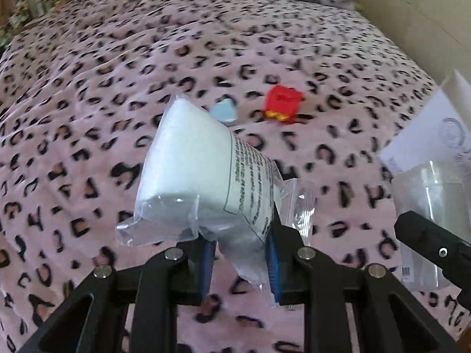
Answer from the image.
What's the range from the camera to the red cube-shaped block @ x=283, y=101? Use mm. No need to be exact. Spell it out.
Three hundred forty-five millimetres
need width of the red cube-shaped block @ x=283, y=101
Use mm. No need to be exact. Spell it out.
Fifty-three millimetres
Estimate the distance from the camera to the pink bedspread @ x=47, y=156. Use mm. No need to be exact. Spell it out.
Two hundred eighty-three millimetres
